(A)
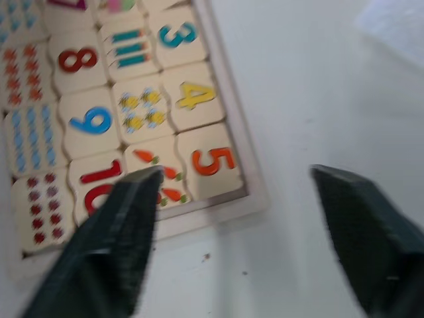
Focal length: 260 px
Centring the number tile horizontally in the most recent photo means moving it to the right.
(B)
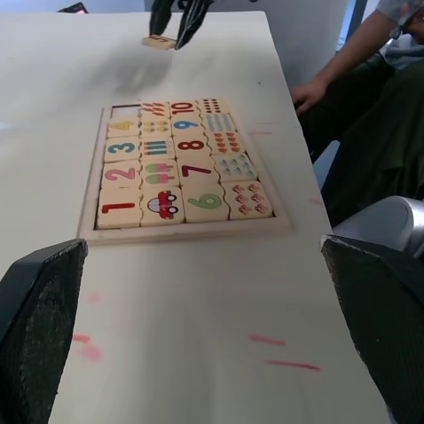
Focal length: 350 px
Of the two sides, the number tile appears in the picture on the left.
